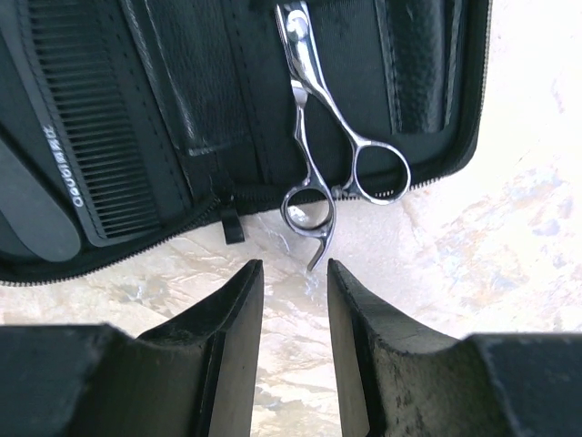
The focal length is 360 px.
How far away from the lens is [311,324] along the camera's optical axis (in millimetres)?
205

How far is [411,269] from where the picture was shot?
193mm

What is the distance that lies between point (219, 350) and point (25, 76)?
0.112 meters

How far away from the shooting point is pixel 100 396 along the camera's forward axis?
34mm

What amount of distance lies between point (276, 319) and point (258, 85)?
12.4 centimetres

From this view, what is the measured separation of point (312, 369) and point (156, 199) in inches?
5.69

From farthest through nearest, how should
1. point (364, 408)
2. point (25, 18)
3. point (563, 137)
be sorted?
point (563, 137) → point (25, 18) → point (364, 408)

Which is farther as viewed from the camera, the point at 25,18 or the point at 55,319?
the point at 55,319

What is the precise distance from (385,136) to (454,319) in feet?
0.430

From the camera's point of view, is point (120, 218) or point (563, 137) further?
point (563, 137)

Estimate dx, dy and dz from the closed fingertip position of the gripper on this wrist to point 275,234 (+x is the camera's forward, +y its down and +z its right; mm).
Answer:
(23, -13, -10)

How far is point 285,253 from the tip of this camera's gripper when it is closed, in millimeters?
30

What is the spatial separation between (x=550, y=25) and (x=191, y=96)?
142 millimetres

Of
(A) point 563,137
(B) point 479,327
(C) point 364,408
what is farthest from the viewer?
(B) point 479,327

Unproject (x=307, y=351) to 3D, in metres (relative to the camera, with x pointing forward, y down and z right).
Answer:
(0.216, 0.077, 0.006)

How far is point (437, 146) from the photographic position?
0.147m

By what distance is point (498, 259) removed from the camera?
0.196 meters

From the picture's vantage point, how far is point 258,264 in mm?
138

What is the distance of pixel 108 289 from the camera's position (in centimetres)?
17.7

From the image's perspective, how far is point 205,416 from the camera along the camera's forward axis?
65mm

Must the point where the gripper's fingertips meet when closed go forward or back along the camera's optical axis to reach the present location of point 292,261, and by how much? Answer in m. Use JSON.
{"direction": "forward", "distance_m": 0.032}

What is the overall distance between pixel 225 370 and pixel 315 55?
0.354 ft

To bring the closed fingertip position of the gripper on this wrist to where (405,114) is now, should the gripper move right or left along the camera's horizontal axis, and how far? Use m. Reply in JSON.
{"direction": "right", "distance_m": 0.043}

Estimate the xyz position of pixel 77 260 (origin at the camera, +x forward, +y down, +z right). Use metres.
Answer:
(0.144, 0.015, -0.090)

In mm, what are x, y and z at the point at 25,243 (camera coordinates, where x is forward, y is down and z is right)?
(136, 7, -106)

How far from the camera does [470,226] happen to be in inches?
7.19
